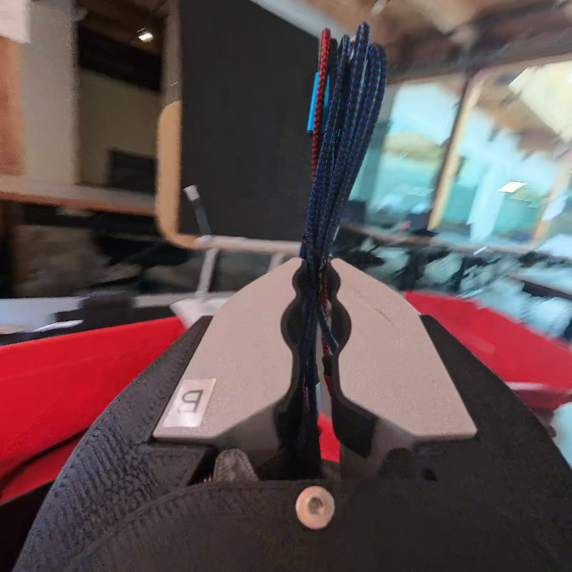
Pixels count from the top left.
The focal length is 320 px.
From the lens, the red plastic bin at (39,380) is about 0.307 m away.
The range from the camera to pixel (223,155) is 0.578 m.
Comparing pixel (117,413) with pixel (82,253), the object at greater depth is pixel (82,253).
From the viewpoint of this photo, pixel (191,359) is 0.089 m away.
The camera is separated from pixel (555,14) by 3.319 m.
From the red plastic bin at (39,380) to pixel (354,370) it is 0.329 m.
From the viewpoint of this photo, pixel (354,370) is 0.080 m away.
